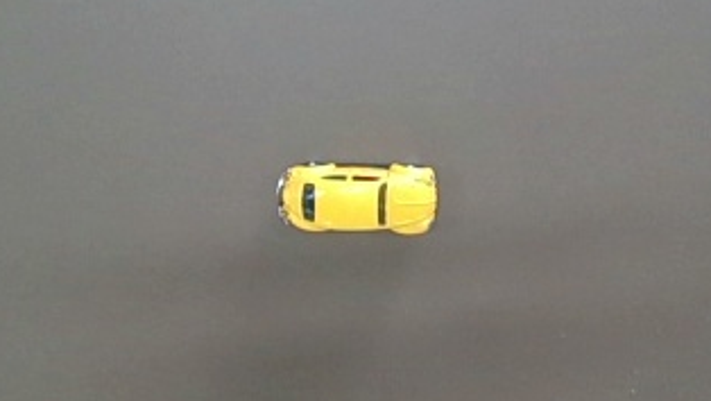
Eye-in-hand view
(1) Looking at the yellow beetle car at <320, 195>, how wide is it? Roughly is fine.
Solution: Around 5 cm, I'd say.
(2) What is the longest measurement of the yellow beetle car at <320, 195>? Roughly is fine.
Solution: Estimated 11 cm.
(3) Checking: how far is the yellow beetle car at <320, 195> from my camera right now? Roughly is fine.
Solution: That's 59 cm.
